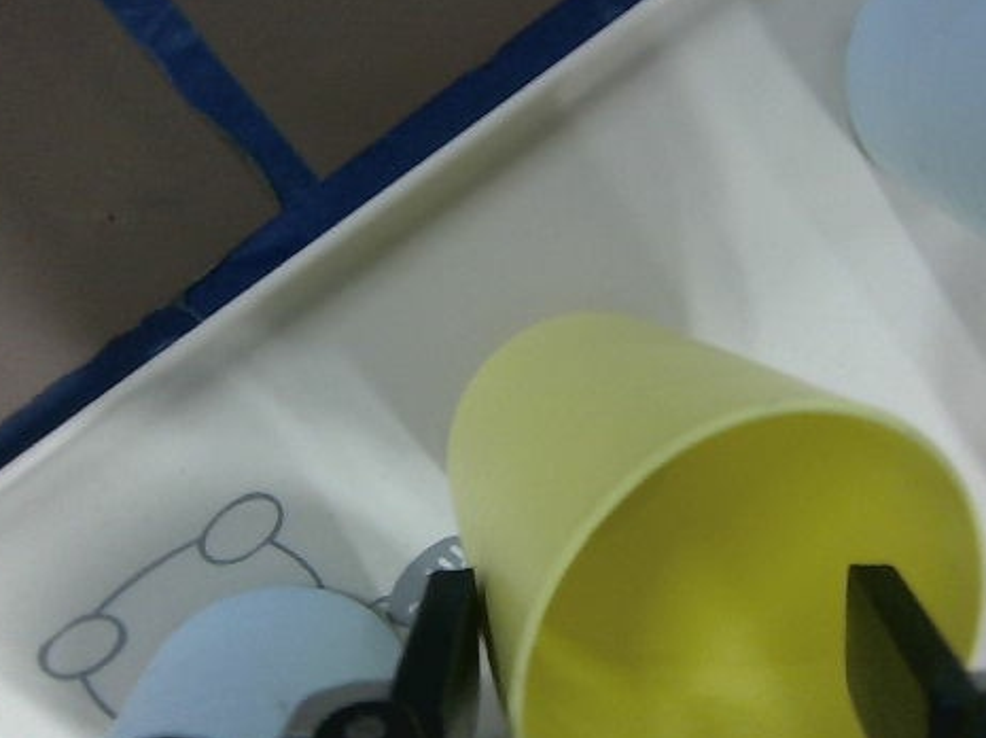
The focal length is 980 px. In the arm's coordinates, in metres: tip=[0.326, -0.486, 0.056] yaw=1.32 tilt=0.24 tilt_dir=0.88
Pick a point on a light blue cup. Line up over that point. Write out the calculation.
Light blue cup: pixel (219, 696)
Going straight down, the gripper lands at: (584, 468)
Offset right in the picture ≈ -0.072 m
Offset up in the picture ≈ -0.015 m
Picture right, in the arm's axes = (cos(yaw), sin(yaw)) = (cos(1.32), sin(1.32)) = (0.248, 0.969)
Picture up, in the arm's axes = (-sin(yaw), cos(yaw)) = (-0.969, 0.248)
Move = offset right × picture right + offset up × picture up = -0.072 × (0.248, 0.969) + (-0.015) × (-0.969, 0.248) = (-0.003, -0.073) m
New position = tip + move = (0.326, -0.486) + (-0.003, -0.073) = (0.323, -0.559) m
Distance to move = √((-0.003)² + (-0.073)²) = 0.073 m
Lined up already (within 0.02 m)? 0.073 ≥ 0.02, so no
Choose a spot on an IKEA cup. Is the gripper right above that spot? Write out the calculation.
IKEA cup: pixel (622, 471)
Going straight down, the gripper lands at: (584, 468)
Offset right in the picture ≈ -0.010 m (measured parallel to the ground, though from here the point appears right of the landing spot)
Offset up in the picture ≈ 0.034 m
Picture right, in the arm's axes = (cos(yaw), sin(yaw)) = (cos(1.32), sin(1.32)) = (0.248, 0.969)
Picture up, in the arm's axes = (-sin(yaw), cos(yaw)) = (-0.969, 0.248)
Move = offset right × picture right + offset up × picture up = -0.010 × (0.248, 0.969) + 0.034 × (-0.969, 0.248) = (-0.035, -0.001) m
New position = tip + move = (0.326, -0.486) + (-0.035, -0.001) = (0.291, -0.487) m
Distance to move = √((-0.035)² + (-0.001)²) = 0.035 m
Lined up (within 0.02 m)? 0.035 ≥ 0.02, so no
